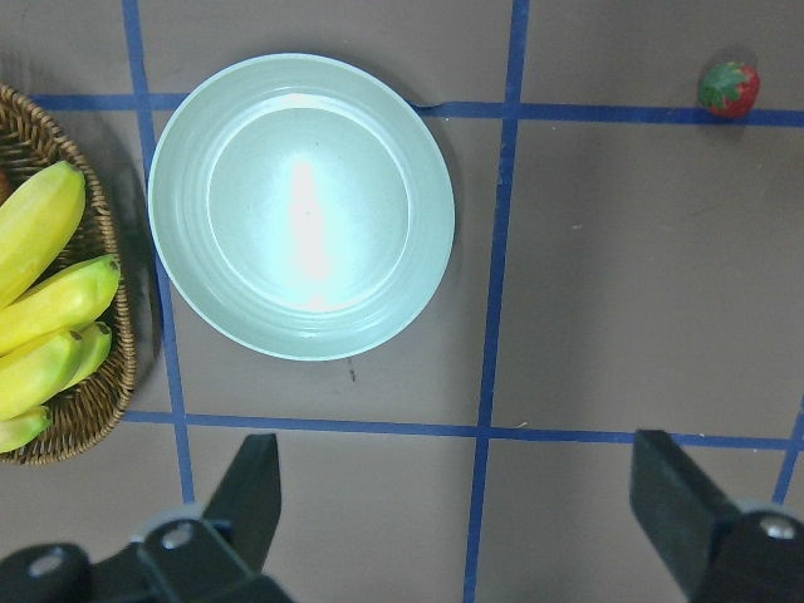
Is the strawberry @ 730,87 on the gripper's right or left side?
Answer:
right
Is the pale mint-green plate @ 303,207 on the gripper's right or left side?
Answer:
left
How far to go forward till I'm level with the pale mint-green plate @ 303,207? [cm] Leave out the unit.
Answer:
24.6
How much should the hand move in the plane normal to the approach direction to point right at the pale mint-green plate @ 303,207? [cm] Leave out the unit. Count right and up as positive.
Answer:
[-9.0, 5.0]
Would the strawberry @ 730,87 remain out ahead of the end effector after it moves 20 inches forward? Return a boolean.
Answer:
False
